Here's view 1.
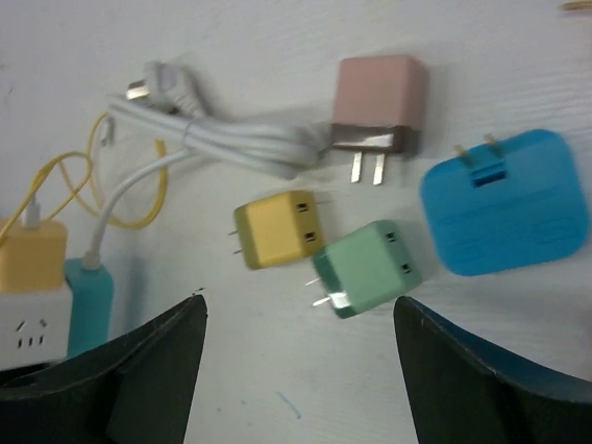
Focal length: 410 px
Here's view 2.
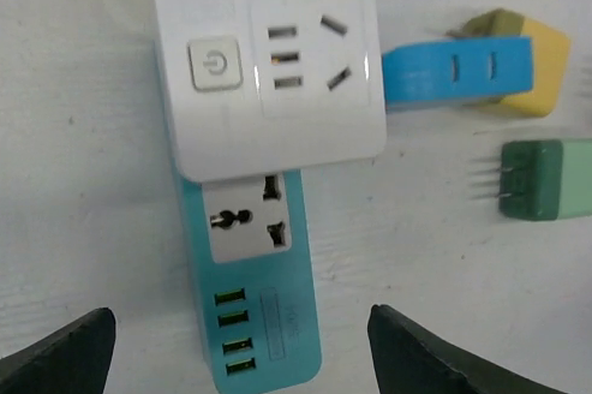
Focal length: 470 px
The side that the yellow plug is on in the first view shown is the left.
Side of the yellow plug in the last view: right.
